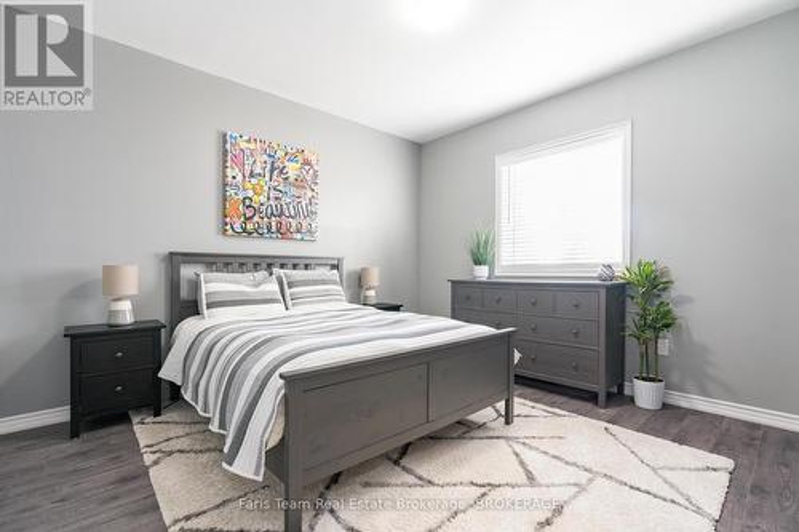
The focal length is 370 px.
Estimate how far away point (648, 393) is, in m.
2.877
